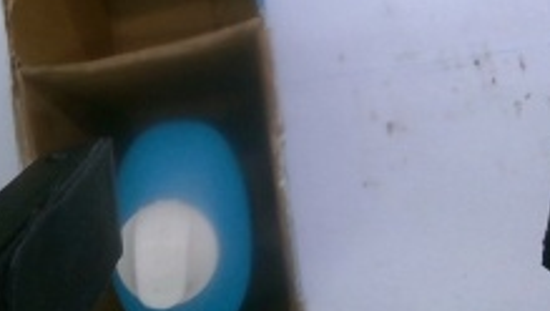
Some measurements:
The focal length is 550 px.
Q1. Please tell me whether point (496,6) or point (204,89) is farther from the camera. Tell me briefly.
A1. Farther: point (496,6)

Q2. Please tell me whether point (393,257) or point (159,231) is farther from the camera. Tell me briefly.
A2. Farther: point (393,257)

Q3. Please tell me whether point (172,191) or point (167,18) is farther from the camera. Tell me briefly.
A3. Farther: point (167,18)

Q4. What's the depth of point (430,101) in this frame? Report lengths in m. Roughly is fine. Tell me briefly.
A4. Approximately 0.37 meters.

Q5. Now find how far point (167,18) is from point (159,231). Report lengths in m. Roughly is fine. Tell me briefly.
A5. Close to 0.22 meters.

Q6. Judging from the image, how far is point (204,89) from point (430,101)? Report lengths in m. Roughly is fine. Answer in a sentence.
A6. It comes to 0.17 meters.

